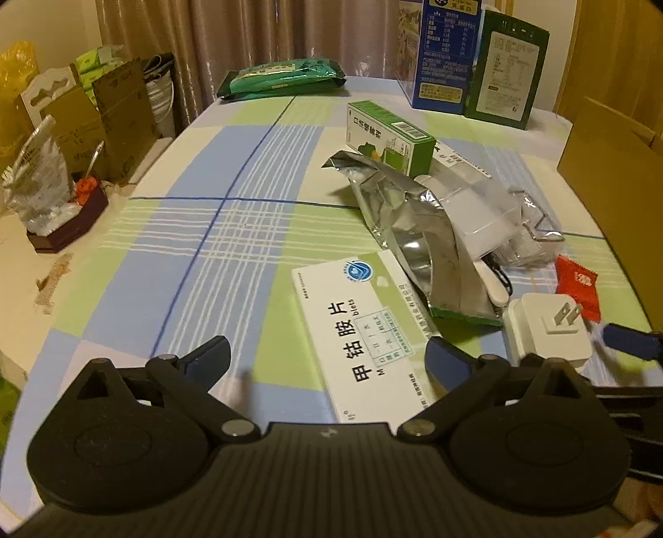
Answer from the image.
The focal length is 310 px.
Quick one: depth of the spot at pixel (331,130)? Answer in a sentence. As far as I can tell, the spot at pixel (331,130) is 0.39 m from the camera.
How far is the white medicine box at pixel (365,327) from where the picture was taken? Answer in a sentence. Seen from the camera, the white medicine box at pixel (365,327) lies at a depth of 0.19 m.
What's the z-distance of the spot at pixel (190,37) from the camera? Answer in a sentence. The depth of the spot at pixel (190,37) is 1.05 m.
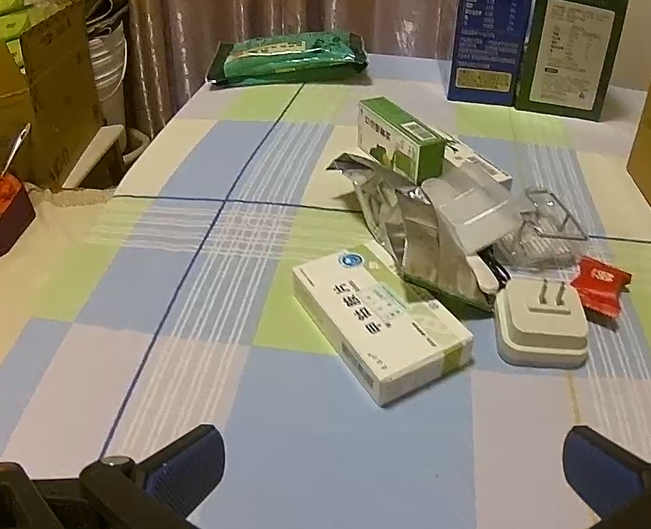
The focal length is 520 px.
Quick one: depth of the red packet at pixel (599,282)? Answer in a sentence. As far as I can tell, the red packet at pixel (599,282) is 0.36 m from the camera.
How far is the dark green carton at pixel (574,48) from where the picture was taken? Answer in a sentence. Seen from the camera, the dark green carton at pixel (574,48) lies at a depth of 0.58 m.
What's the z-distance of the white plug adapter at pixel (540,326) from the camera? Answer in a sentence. The depth of the white plug adapter at pixel (540,326) is 0.32 m.
